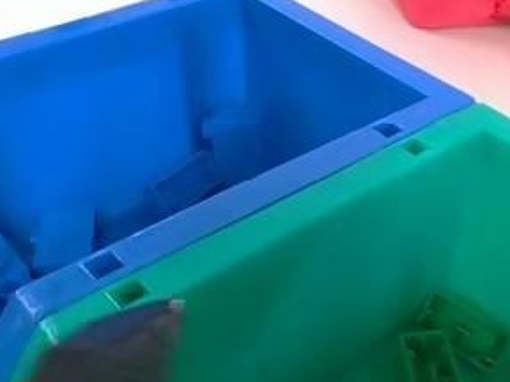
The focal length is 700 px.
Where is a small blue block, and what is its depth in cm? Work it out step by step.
Position in the image: (61, 243)
Edge pixels: (32, 240), (92, 240)
Apparent size = 92 − 32 = 60 px
Physical size ≈ 2.0 cm
Distance from the camera = focal length × physical size ÷ apparent size = 700 × 2.0 ÷ 60 = 23.3 cm
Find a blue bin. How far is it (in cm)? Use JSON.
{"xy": [112, 137], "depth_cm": 25.4}
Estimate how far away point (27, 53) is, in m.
0.221
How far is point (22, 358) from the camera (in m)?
0.141
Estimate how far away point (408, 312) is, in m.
0.225
